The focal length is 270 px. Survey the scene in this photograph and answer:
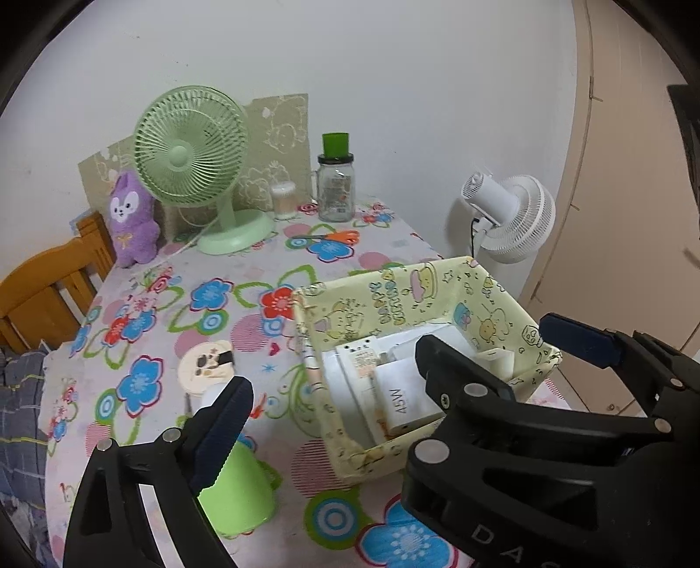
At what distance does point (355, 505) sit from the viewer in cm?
18.2

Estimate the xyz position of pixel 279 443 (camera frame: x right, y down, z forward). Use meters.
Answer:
(-0.069, 0.130, 0.224)

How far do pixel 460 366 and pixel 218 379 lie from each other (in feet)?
0.865

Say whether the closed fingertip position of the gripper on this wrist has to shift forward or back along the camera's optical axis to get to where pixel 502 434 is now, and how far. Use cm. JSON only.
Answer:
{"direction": "back", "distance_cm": 7.4}

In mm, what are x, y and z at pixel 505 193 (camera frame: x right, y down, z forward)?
(420, -308, 609)

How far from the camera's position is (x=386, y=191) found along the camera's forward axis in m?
0.698

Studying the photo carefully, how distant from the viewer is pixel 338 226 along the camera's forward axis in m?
0.537

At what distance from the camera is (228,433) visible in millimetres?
83

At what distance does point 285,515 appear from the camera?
172mm

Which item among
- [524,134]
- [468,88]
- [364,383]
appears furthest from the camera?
[524,134]

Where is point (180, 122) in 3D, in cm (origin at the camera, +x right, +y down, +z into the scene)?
(-25.1, -26.6, 26.0)

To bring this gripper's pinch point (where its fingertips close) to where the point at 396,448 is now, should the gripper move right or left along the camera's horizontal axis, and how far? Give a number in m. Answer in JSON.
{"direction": "right", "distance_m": 0.024}

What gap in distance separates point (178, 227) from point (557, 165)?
141.4 cm

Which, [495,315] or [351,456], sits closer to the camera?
[351,456]

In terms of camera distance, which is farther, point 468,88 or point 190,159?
point 468,88

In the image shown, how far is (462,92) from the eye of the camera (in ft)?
1.772

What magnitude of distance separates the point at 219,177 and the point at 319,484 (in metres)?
0.430

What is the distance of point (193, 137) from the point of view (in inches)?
11.11

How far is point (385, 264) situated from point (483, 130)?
0.633m

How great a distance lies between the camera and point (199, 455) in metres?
0.063

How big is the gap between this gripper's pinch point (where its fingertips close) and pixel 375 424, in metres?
0.106

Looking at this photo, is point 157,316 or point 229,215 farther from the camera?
point 229,215

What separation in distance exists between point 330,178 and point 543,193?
56.8cm

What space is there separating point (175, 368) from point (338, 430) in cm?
25.4

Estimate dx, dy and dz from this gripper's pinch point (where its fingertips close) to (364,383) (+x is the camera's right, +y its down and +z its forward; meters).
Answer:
(0.011, 0.037, 0.111)

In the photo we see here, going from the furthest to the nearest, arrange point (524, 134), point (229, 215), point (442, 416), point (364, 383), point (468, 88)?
1. point (524, 134)
2. point (468, 88)
3. point (229, 215)
4. point (364, 383)
5. point (442, 416)

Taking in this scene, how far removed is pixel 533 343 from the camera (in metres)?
0.201
